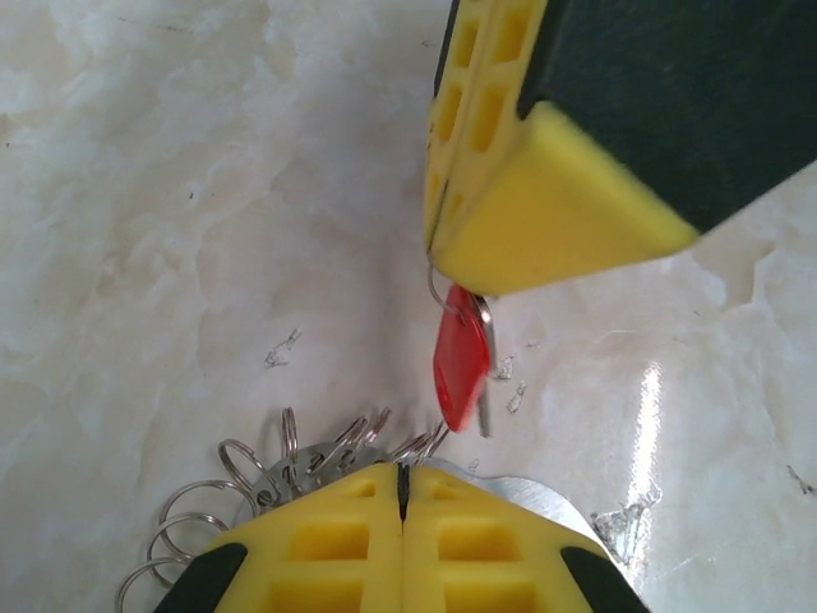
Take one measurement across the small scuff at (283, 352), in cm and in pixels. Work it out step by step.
Real span ≈ 1.5 cm
Endpoints: (267, 368), (301, 335)
Apparent span = √((301 − 267)² + (368 − 335)²) = 47 px
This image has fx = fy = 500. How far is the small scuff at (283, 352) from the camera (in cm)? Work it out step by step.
Distance from the camera = focal length × real span ÷ apparent span = 500 × 1.5 ÷ 47 = 16.0 cm
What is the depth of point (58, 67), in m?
0.21
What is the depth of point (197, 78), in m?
0.21
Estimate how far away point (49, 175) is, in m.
0.19
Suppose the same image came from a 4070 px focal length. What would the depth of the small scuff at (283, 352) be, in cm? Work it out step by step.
Distance from the camera = focal length × real span ÷ apparent span = 4070 × 1.5 ÷ 47 = 129.9 cm
